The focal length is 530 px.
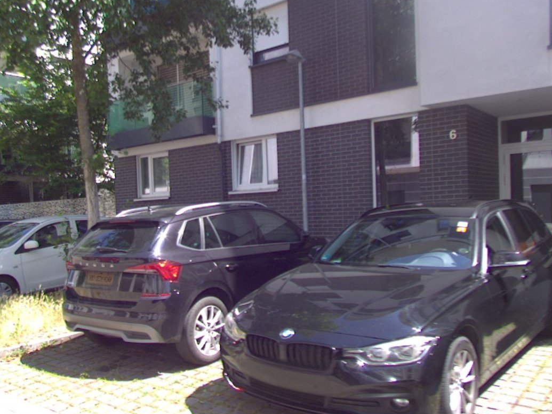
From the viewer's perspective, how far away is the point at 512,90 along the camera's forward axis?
889cm

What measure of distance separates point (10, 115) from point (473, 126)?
16610mm

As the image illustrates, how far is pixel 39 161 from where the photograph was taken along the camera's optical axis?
17.8 metres

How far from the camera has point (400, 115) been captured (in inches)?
415

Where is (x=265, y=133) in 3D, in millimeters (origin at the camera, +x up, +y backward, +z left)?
(1644, -12301, 262)

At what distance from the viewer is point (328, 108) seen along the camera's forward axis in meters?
11.4

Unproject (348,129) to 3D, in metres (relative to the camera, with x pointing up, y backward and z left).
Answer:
(1.53, -11.13, -1.44)

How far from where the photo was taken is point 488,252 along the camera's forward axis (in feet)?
17.3

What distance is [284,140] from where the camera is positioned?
476 inches

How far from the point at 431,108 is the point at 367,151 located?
149 cm

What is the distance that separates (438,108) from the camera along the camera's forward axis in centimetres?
998

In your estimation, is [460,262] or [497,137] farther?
[497,137]

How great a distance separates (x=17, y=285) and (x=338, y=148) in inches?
265

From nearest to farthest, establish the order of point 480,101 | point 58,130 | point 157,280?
point 157,280, point 480,101, point 58,130

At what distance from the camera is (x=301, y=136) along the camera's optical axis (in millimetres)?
11785

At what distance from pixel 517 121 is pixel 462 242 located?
271 inches

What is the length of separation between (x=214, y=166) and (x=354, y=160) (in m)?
3.83

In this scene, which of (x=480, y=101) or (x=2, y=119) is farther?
(x=2, y=119)

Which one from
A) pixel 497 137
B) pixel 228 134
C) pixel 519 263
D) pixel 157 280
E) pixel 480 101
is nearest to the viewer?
pixel 519 263

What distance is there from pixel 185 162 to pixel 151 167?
1.55 metres

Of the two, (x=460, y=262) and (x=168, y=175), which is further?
(x=168, y=175)

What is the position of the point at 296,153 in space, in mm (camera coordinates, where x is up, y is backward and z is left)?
(1130, -11879, -418)

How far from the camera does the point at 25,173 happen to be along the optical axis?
20161mm
